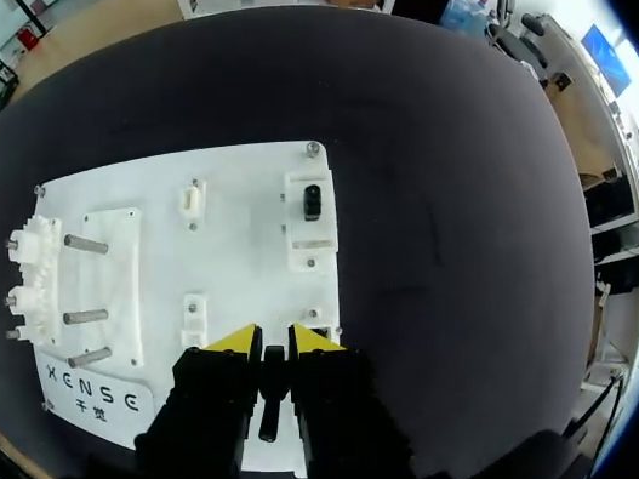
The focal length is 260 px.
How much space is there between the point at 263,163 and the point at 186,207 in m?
0.062

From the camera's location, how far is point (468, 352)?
17.7cm

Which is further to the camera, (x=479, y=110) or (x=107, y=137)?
(x=479, y=110)

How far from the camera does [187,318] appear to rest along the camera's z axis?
0.482 feet

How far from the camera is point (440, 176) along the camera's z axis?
0.197 metres

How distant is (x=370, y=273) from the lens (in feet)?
0.578

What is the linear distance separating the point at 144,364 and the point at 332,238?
160 mm

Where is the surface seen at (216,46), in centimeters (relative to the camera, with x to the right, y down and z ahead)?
(-10.0, -20.4, 19.7)

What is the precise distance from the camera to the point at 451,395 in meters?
0.169

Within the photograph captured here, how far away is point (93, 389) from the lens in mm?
122

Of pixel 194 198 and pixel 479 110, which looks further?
pixel 479 110

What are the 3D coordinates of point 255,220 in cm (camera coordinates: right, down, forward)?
(-4.2, -1.3, 16.5)

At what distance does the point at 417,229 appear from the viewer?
7.33 inches

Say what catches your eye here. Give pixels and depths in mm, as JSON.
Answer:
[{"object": "pegs", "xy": [87, 244], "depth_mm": 118}]

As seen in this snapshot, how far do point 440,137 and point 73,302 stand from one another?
1.160ft

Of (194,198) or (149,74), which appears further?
(149,74)

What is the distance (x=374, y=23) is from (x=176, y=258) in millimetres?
337

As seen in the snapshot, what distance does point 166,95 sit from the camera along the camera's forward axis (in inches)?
7.13
